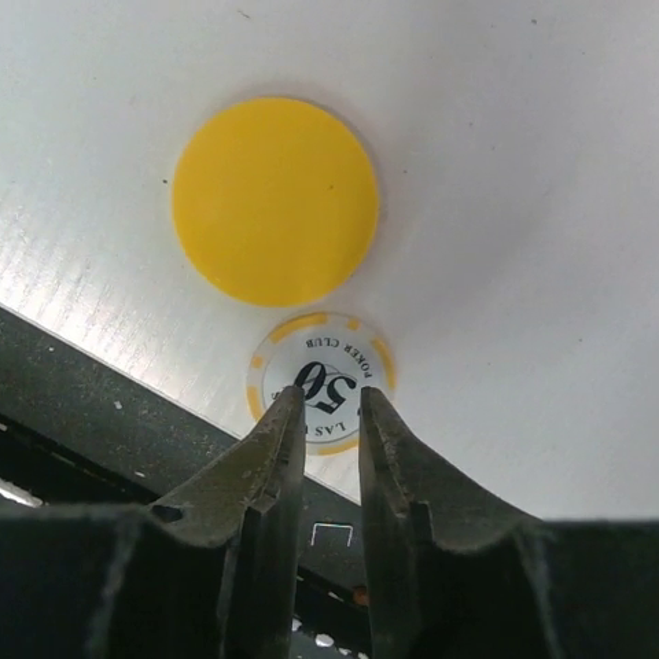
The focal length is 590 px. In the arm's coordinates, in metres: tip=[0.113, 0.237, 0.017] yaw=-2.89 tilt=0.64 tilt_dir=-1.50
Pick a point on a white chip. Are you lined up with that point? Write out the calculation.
White chip: pixel (321, 371)
Going straight down, the gripper lands at: (327, 382)
Error right in the image ≈ -0.001 m
Error up in the image ≈ 0.002 m
Image right, in the arm's axes = (cos(yaw), sin(yaw)) = (cos(-2.89), sin(-2.89)) = (-0.969, -0.249)
Image up, in the arm's axes = (-sin(yaw), cos(yaw)) = (0.249, -0.969)
Move = error right × image right + error up × image up = -0.001 × (-0.969, -0.249) + 0.002 × (0.249, -0.969) = (0.001, -0.002) m
Goal = tip + move = (0.113, 0.237) + (0.001, -0.002) = (0.114, 0.235) m
Length of the move = √(0.001² + (-0.002)²) = 0.002 m
Lined up (within 0.02 m)? 0.002 < 0.02, so yes
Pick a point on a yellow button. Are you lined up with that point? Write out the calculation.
Yellow button: pixel (275, 199)
Going straight down, the gripper lands at: (327, 382)
Error right in the image ≈ -0.013 m
Error up in the image ≈ 0.048 m
Image right, in the arm's axes = (cos(yaw), sin(yaw)) = (cos(-2.89), sin(-2.89)) = (-0.969, -0.249)
Image up, in the arm's axes = (-sin(yaw), cos(yaw)) = (0.249, -0.969)
Move = error right × image right + error up × image up = -0.013 × (-0.969, -0.249) + 0.048 × (0.249, -0.969) = (0.025, -0.043) m
Goal = tip + move = (0.113, 0.237) + (0.025, -0.043) = (0.138, 0.194) m
Length of the move = √(0.025² + (-0.043)²) = 0.050 m
Lined up (within 0.02 m)? 0.050 ≥ 0.02, so no
